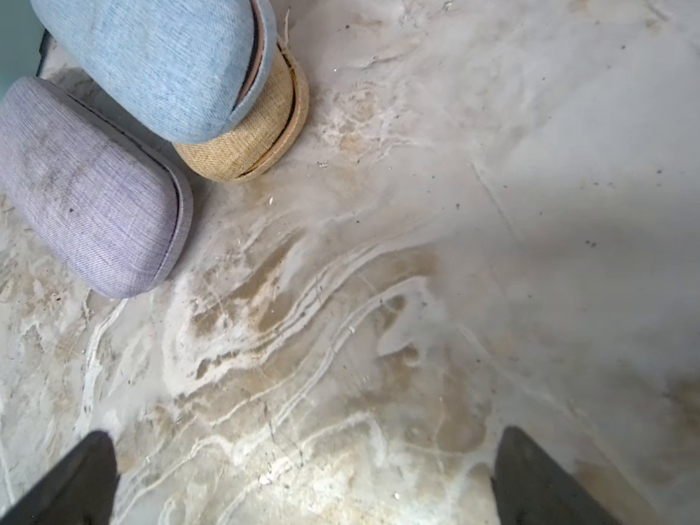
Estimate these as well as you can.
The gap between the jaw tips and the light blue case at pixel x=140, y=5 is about 5.6 inches.
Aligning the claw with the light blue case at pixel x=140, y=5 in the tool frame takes 2.3 inches left and 2.9 inches up.
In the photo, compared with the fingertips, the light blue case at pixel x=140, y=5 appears higher.
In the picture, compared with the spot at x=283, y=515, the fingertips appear higher.
